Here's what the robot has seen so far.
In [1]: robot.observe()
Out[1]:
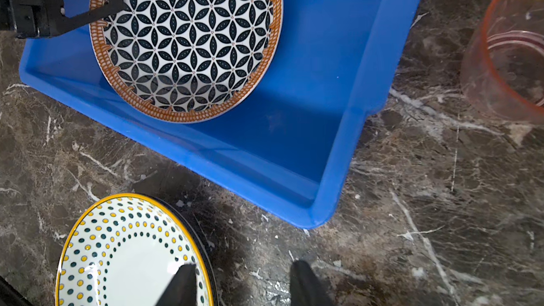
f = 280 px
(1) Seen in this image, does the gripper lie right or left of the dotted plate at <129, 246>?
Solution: Right.
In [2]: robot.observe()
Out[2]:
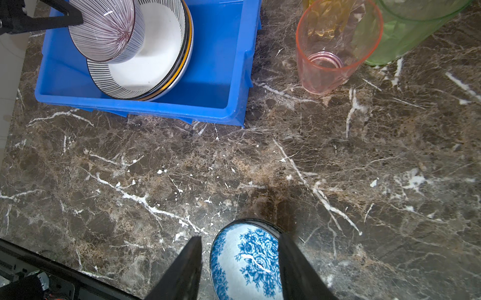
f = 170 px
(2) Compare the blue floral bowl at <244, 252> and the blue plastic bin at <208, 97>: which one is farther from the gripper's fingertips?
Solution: The blue plastic bin.
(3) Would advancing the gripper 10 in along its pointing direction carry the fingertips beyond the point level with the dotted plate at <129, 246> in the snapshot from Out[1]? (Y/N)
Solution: Y.
